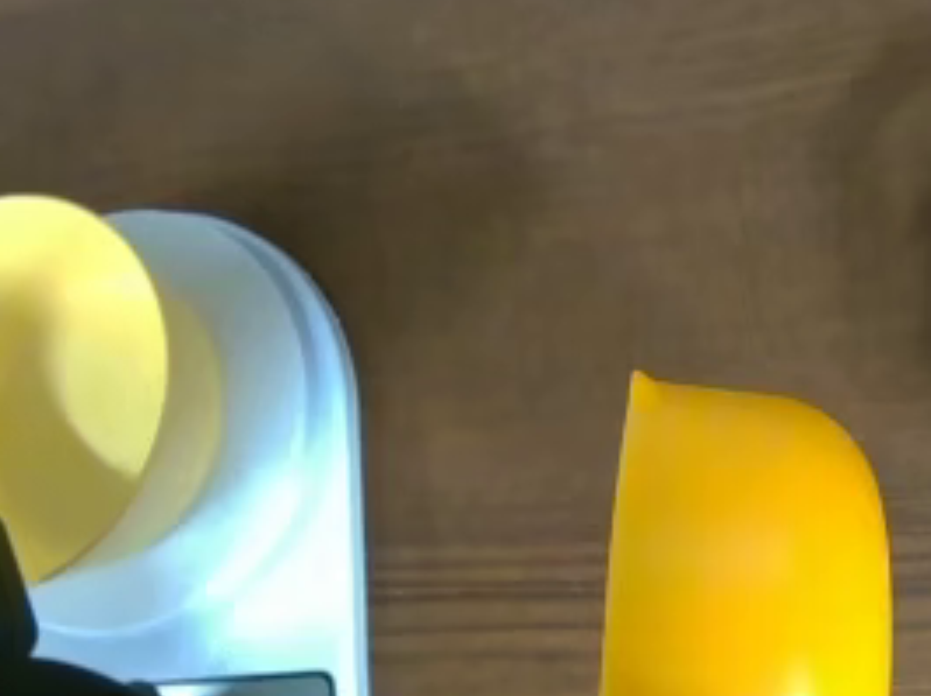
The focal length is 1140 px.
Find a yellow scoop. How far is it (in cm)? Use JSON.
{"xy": [747, 613], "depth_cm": 11.0}
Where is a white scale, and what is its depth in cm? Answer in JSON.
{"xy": [218, 617], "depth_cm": 36.5}
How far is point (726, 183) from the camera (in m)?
0.378
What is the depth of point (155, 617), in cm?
36.0
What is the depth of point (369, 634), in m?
0.377
